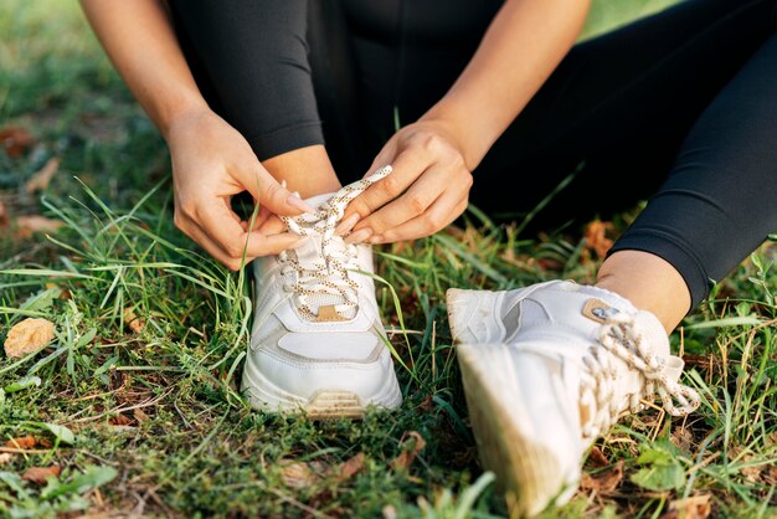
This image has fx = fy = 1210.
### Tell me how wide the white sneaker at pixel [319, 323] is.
Around 9 centimeters.

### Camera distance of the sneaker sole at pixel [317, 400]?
Around 80 centimeters.

